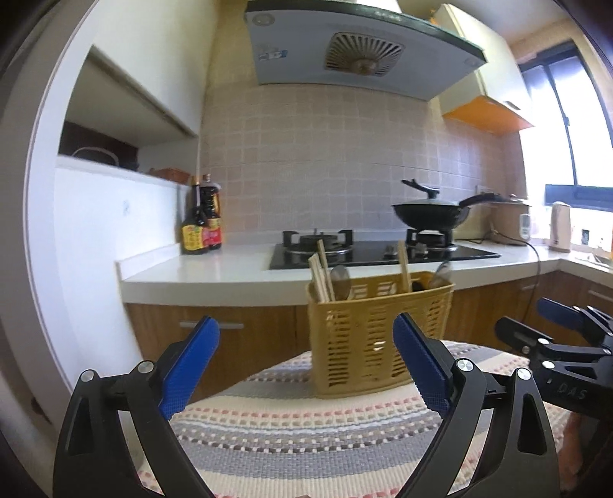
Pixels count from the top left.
Which has the lower depth value, the surface at [152, 280] or the surface at [410, 161]? Answer in a sentence.
Pretty sure it's the surface at [152, 280].
Estimate, in the real 3D scene, the distance from the surface at [410, 161] to the surface at [263, 77]. Tell me briefly.
Around 0.800 m, point to point.
The surface at [205, 384] or the surface at [263, 77]: which one is nearer the camera? Tell me briefly.
Should be the surface at [205, 384].
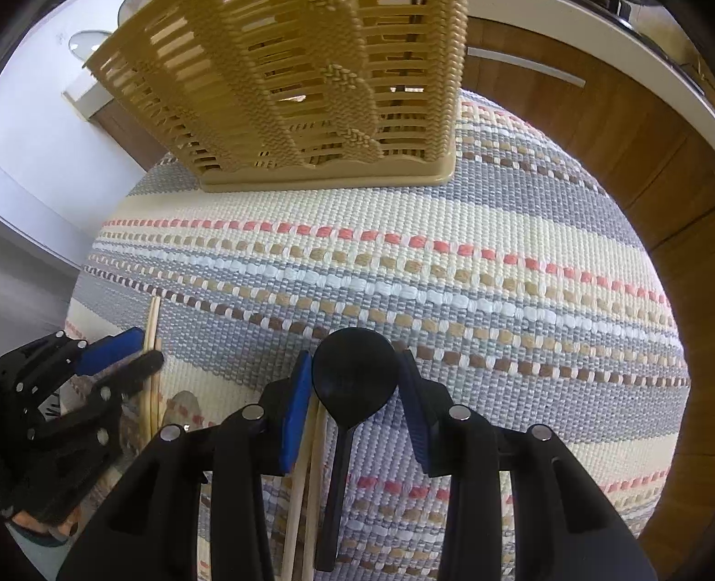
Which has the lower depth value, the surface at [430, 137] or the surface at [352, 100]? Answer in a sentence.
Pretty sure it's the surface at [352, 100].
Estimate, in the real 3D scene, the distance from the surface at [582, 185] to the surface at [190, 201]. Tell me briefly.
Around 0.291 m, point to point.
The surface at [418, 526] or the surface at [582, 185]: which one is nearer the camera? Tell me briefly.
Should be the surface at [418, 526].
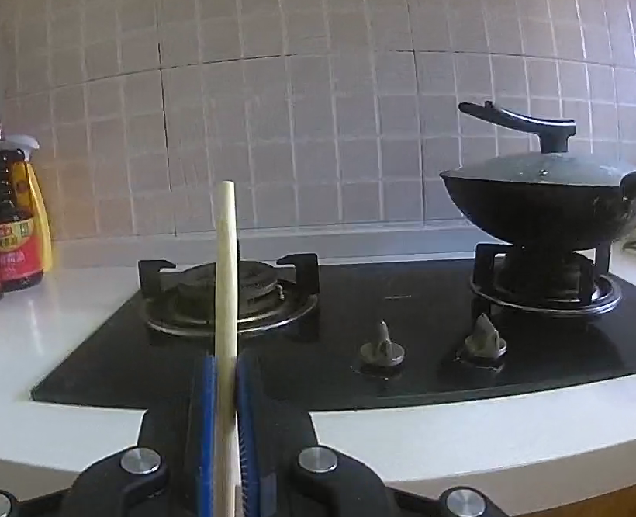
Which has the lower depth value, the surface at [8, 449] or the surface at [245, 395]? Answer in a sentence.
Pretty sure it's the surface at [245, 395].
Estimate, in the real 3D scene, the distance from the surface at [170, 473] to the surface at [541, 150]. Tell me briefly.
Around 0.613 m, point to point.
The surface at [170, 473] or the surface at [428, 255]: which one is nearer the camera? Tell me briefly.
Should be the surface at [170, 473].
